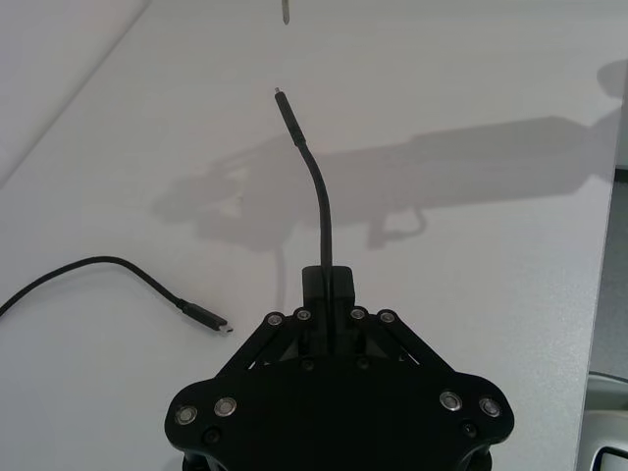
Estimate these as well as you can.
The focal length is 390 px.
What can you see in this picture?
My black gripper is holding a black cable with a connector on its end above a white table, where another black cable end lies to the left and a shadow falls across the surface.

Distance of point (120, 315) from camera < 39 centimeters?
Yep

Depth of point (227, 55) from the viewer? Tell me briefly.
Depth: 41.9 centimeters.

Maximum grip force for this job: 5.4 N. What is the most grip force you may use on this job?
5.4 N

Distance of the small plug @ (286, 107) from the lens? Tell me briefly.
34.0 centimeters from the camera.

